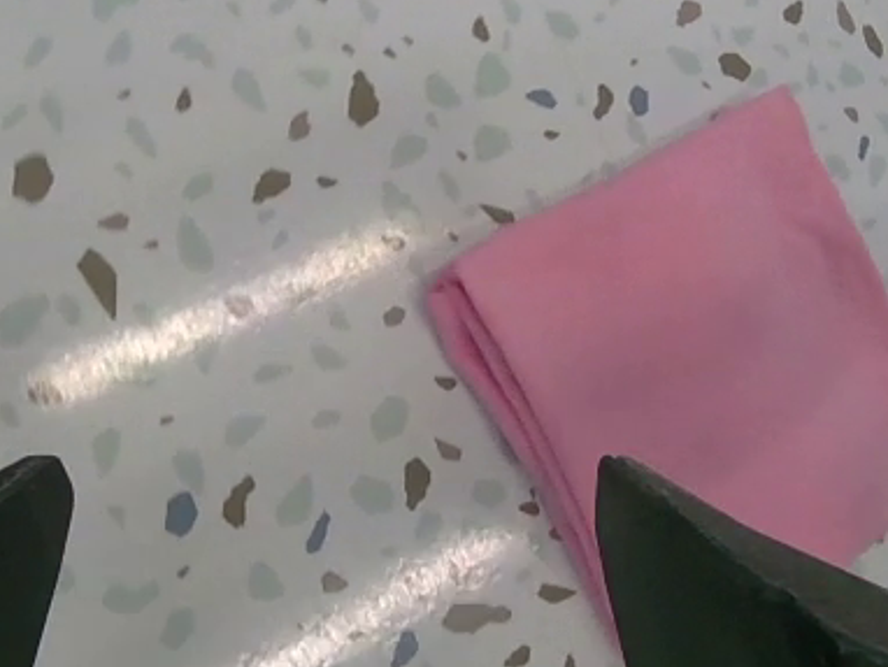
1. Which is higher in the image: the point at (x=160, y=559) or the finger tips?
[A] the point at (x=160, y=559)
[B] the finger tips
[B] the finger tips
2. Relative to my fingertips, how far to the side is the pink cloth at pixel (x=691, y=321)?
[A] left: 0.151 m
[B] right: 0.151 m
[B] right: 0.151 m
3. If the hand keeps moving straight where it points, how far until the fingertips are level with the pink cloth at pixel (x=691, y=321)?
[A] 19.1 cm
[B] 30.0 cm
[A] 19.1 cm
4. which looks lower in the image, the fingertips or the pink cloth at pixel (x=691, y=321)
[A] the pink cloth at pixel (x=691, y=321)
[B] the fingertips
[B] the fingertips
